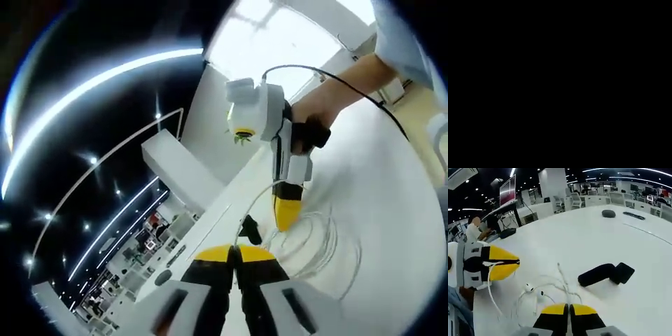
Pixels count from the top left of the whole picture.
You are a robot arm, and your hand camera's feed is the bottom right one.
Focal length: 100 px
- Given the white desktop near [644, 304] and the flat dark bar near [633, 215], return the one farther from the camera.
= flat dark bar
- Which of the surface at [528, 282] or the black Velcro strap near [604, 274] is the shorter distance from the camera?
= black Velcro strap near [604, 274]
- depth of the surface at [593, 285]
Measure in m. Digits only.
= 0.142
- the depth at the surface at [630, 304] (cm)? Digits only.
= 9.7
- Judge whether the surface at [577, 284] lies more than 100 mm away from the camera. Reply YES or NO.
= YES
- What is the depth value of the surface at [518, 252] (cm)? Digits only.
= 27.7
